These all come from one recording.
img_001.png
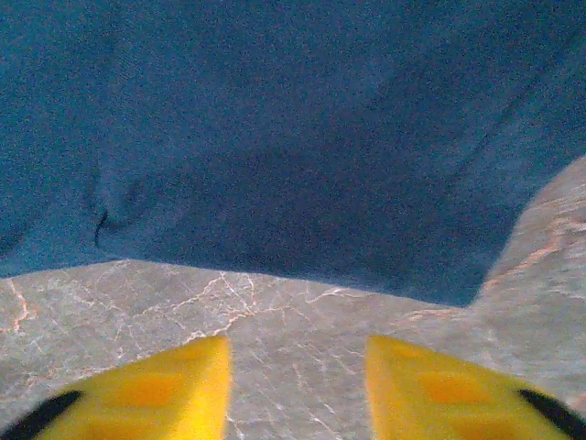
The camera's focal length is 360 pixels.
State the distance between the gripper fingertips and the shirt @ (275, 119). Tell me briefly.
The fingertips are 6.9 cm from the shirt @ (275, 119).
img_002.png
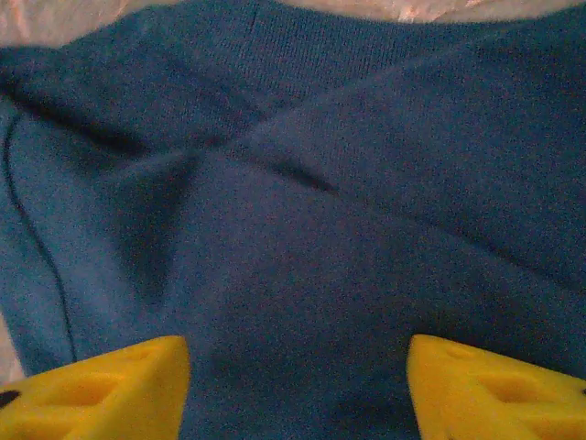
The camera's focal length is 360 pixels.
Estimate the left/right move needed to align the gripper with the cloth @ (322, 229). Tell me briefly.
About 0.6 cm to the right.
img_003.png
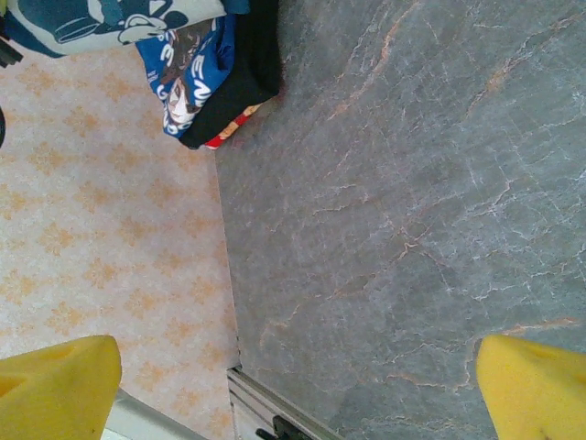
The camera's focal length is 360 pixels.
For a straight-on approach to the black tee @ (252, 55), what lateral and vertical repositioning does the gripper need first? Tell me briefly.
Needs 5.6 cm to the left and 5.9 cm up to point at the black tee @ (252, 55).
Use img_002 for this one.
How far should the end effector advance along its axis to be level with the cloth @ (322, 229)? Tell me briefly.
1.5 cm ahead.
